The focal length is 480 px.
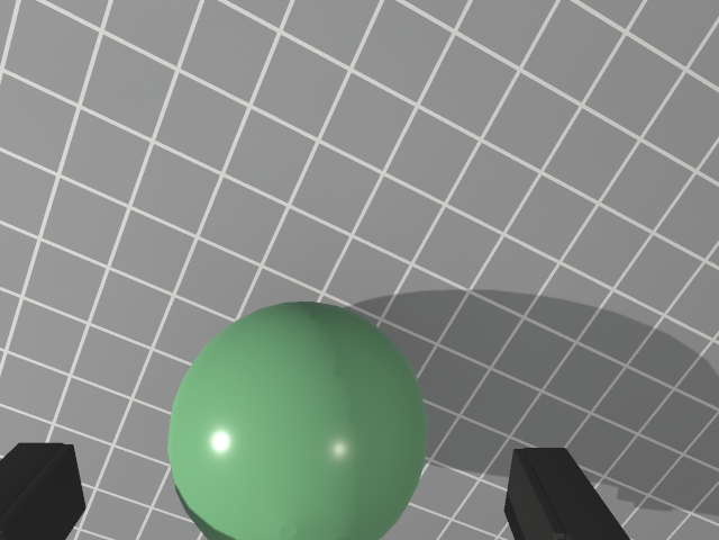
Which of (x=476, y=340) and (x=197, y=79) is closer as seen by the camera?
(x=197, y=79)

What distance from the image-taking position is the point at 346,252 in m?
0.12

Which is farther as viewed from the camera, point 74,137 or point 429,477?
point 429,477

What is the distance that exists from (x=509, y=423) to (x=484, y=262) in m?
0.05

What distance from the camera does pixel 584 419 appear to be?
0.14 metres

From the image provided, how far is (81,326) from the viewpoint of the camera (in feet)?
0.43

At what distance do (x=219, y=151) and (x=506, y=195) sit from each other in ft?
0.24

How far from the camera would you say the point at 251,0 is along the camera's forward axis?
10.6 centimetres

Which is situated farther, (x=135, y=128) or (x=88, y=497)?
(x=88, y=497)

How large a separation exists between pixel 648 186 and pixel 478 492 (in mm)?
104

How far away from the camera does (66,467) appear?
0.10 m

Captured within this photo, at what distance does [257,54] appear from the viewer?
110 millimetres

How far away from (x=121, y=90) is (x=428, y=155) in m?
0.07

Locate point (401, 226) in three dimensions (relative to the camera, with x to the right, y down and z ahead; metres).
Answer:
(0.011, -0.011, 0.124)

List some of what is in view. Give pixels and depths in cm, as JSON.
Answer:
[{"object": "ball", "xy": [298, 429], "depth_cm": 8.2}]

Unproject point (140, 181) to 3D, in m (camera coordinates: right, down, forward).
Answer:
(-0.054, -0.022, 0.118)

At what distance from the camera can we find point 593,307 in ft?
0.43

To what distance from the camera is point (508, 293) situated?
0.428ft
